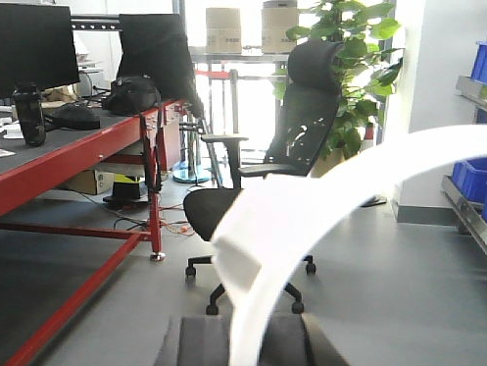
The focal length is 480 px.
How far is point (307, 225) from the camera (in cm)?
8.9
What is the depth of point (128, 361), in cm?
179.2
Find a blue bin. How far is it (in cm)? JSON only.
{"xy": [472, 174], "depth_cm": 222.5}
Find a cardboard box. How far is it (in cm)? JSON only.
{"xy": [222, 39], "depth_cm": 320.7}
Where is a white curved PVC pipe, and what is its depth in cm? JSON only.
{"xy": [262, 239], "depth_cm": 9.5}
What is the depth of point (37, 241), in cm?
273.6
